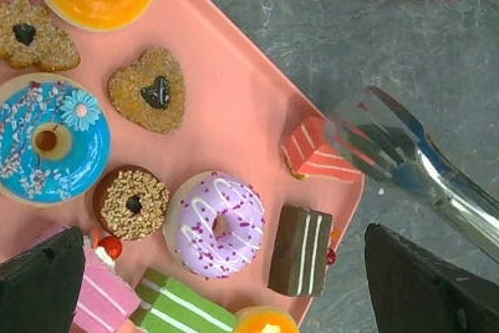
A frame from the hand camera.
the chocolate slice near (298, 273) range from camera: 35.6cm
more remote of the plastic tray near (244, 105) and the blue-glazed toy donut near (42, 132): The plastic tray
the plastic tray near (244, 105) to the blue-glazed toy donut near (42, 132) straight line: 14.4cm
